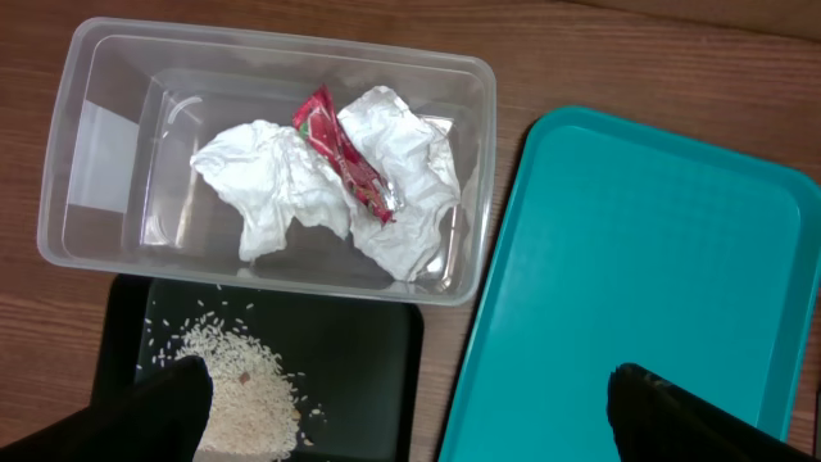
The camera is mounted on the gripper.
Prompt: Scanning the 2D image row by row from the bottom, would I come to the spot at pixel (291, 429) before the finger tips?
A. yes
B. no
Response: A.

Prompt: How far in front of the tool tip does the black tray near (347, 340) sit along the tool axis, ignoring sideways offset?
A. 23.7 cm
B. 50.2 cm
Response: A.

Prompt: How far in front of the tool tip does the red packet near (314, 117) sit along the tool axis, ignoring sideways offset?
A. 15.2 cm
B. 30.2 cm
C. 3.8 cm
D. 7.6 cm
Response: B.

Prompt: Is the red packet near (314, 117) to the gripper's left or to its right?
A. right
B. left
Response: B.

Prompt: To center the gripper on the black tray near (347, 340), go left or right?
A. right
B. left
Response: B.

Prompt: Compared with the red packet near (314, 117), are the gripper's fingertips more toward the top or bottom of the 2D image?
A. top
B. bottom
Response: B.

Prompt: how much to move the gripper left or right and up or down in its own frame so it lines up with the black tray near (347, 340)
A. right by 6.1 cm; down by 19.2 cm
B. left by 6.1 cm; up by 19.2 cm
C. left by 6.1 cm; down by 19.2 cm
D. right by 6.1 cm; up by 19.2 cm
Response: C.

